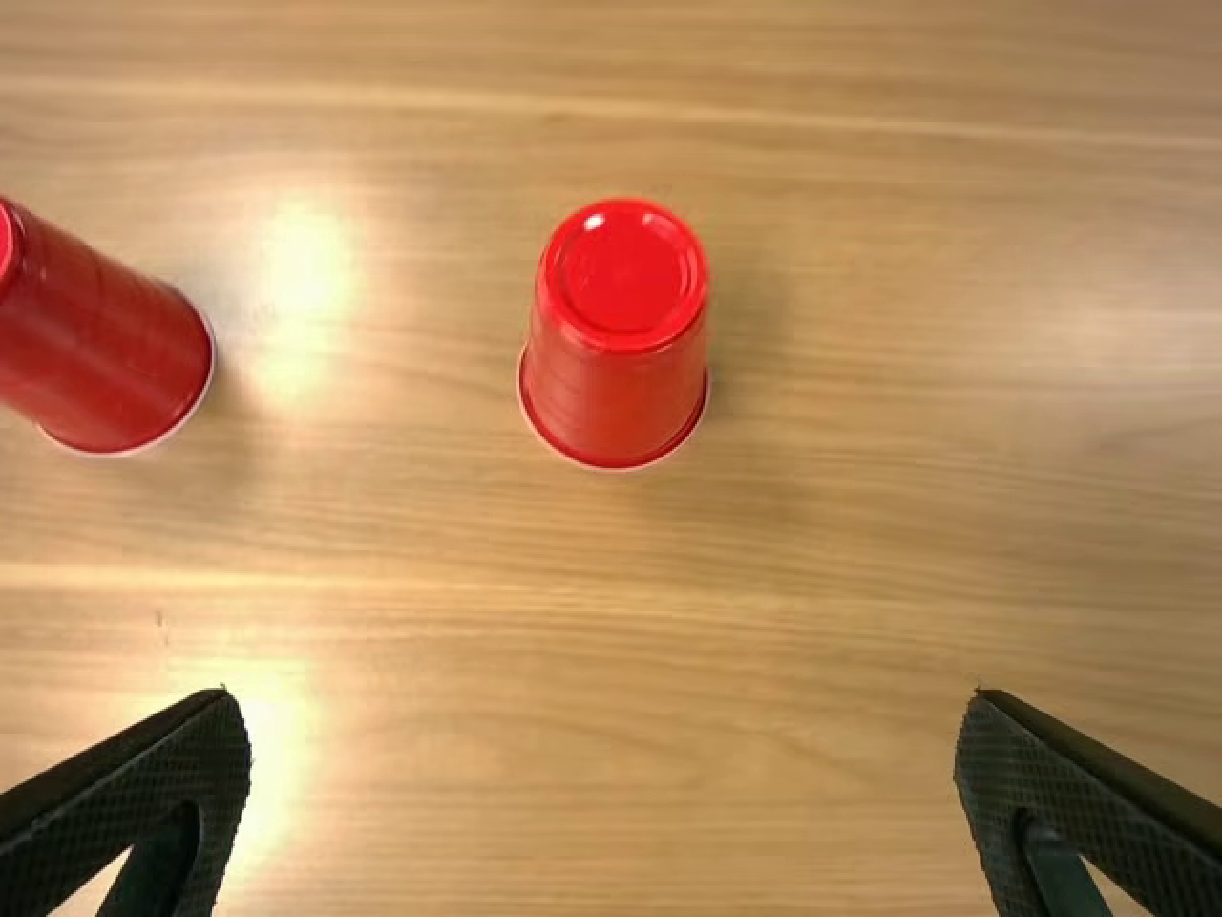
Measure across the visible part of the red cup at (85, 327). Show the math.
Actual span ~ 8.0 cm
Edges: (36, 420), (119, 265)
Span in the image = sqrt((119 - 36)**2 + (420 - 265)**2) = 176 px
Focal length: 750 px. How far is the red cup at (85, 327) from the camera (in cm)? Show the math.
Depth = focal length * actual span / span in the image = 750 * 8.0 / 176 = 34.1 cm
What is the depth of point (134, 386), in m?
0.339
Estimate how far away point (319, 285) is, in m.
0.391
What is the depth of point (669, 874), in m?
0.327
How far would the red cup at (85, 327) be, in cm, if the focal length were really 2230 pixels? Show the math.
Depth = focal length * actual span / span in the image = 2230 * 8.0 / 176 = 101.4 cm
